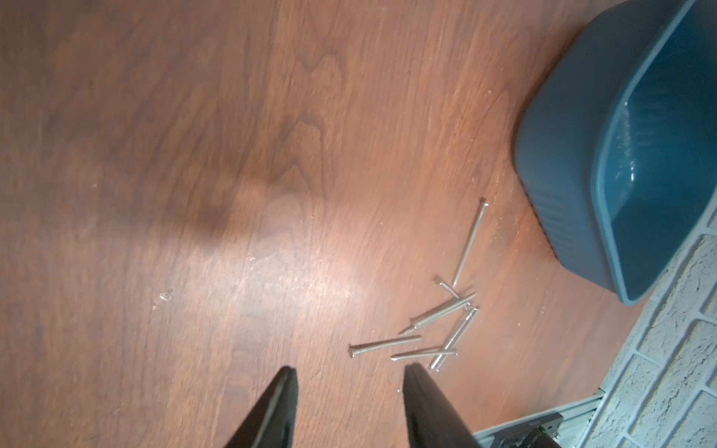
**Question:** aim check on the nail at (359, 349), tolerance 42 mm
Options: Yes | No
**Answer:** No

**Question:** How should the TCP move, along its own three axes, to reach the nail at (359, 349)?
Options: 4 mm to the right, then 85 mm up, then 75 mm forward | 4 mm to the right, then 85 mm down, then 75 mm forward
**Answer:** 4 mm to the right, then 85 mm down, then 75 mm forward

